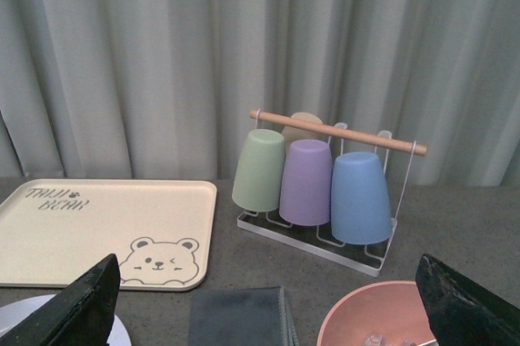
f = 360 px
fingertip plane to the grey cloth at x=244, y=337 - 19.4cm
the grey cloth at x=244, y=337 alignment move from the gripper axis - 0.7cm right, 29.2cm down
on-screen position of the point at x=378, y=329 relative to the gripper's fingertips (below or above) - below
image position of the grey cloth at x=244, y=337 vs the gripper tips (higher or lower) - lower
